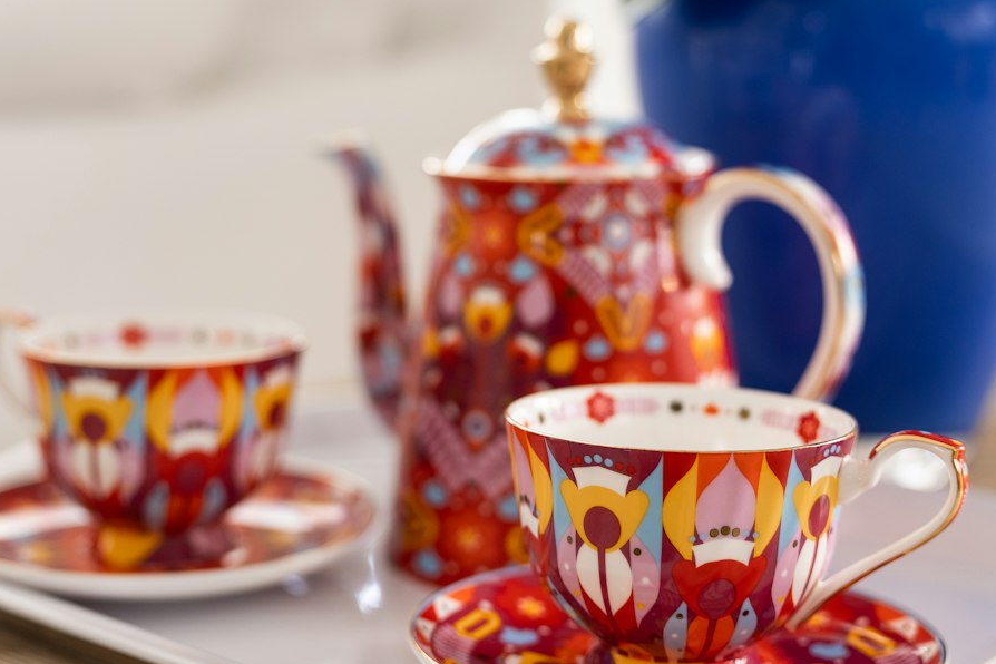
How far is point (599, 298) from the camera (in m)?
0.529
